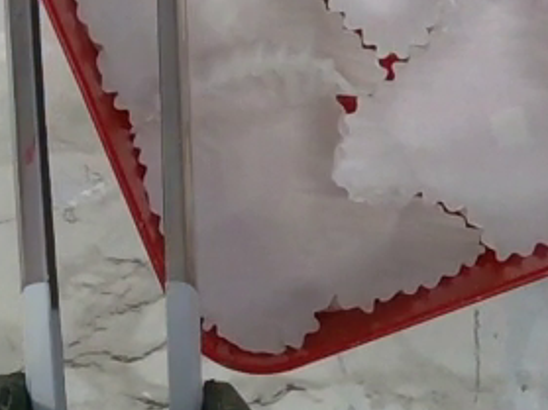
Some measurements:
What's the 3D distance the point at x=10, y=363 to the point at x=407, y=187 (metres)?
Around 0.128 m, point to point.

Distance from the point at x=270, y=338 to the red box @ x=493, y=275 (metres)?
The distance is about 0.068 m.

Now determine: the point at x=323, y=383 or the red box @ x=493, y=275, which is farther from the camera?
The point at x=323, y=383, it's more distant.

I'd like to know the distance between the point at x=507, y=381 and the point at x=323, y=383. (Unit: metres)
Roughly 0.052 m in a straight line.

